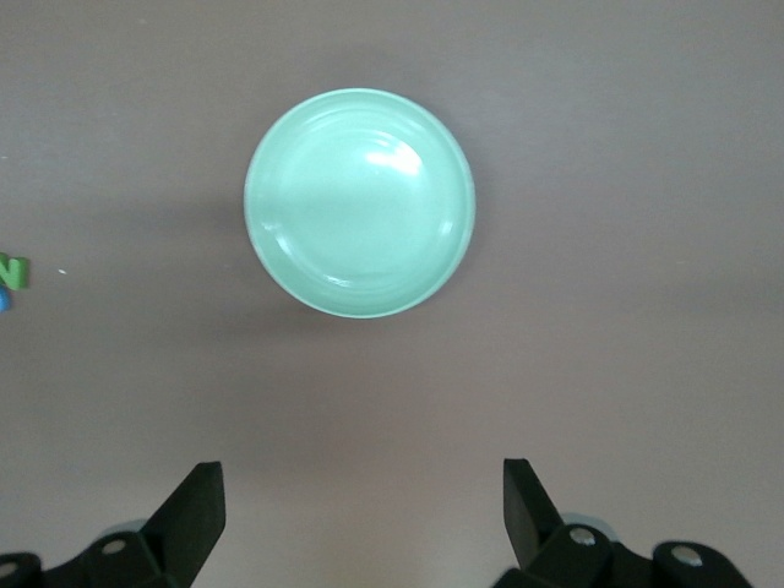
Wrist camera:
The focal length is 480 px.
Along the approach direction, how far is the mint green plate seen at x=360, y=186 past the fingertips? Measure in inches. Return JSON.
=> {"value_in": 11.1}
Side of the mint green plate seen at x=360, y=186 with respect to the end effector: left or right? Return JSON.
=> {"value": "left"}
